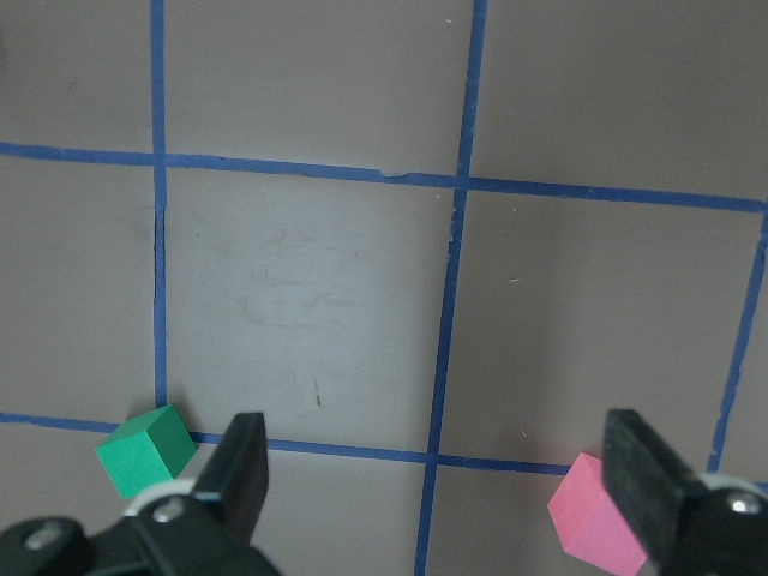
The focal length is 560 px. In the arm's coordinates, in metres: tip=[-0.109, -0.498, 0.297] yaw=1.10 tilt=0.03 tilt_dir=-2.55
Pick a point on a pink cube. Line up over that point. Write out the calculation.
Pink cube: at (595, 534)
Where the gripper would land: (425, 264)
Error right in the image ≈ 0.123 m
Error up in the image ≈ -0.193 m
Image right, in the arm's axes = (cos(yaw), sin(yaw)) = (cos(1.10), sin(1.10)) = (0.454, 0.891)
Image up, in the arm's axes = (-sin(yaw), cos(yaw)) = (-0.891, 0.454)
Move = error right · image right + error up · image up = 0.123 · (0.454, 0.891) + (-0.193) · (-0.891, 0.454) = (0.228, 0.022) m
Target = tip + move = (-0.109, -0.498) + (0.228, 0.022) = (0.119, -0.476) m
Length of the move = √(0.228² + 0.022²) = 0.229 m
Lined up already (within 0.02 m)? 0.229 ≥ 0.02, so no
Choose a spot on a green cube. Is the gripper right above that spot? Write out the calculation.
Green cube: at (150, 449)
Where the gripper would land: (425, 264)
Error right in the image ≈ -0.212 m
Error up in the image ≈ -0.133 m
Image right, in the arm's axes = (cos(yaw), sin(yaw)) = (cos(1.10), sin(1.10)) = (0.454, 0.891)
Image up, in the arm's axes = (-sin(yaw), cos(yaw)) = (-0.891, 0.454)
Move = error right · image right + error up · image up = -0.212 · (0.454, 0.891) + (-0.133) · (-0.891, 0.454) = (0.022, -0.249) m
Target = tip + move = (-0.109, -0.498) + (0.022, -0.249) = (-0.087, -0.747) m
Length of the move = √(0.022² + (-0.249)²) = 0.250 m
Lined up (within 0.02 m)? 0.250 ≥ 0.02, so no
